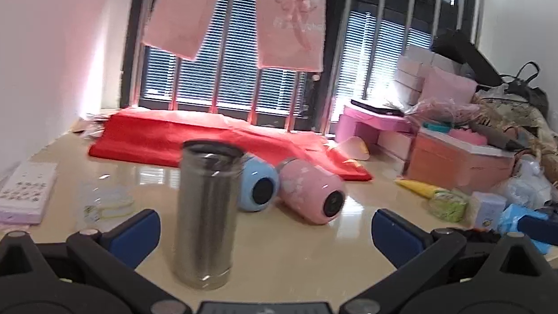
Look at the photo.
> Does the steel cup @ (205, 215) measure less than 6 inches from side to side? Write 1 for yes and 0 for no.
1
> In this image, is the pink cup @ (313, 196) narrower than 6.1 inches? Write 1 for yes and 0 for no.
1
> distance from the sticker sheet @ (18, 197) to the pink cup @ (313, 196) (inches)? Number only.
17.7
> Which has more distance from the camera: the blue cup @ (257, 189) or the beige table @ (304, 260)?
blue cup
> How long is the pink cup @ (313, 196) physically (inches)? Number only.
4.7
> dist the steel cup @ (205, 215) to the blue cup @ (257, 189) (inches)? Number only.
8.2
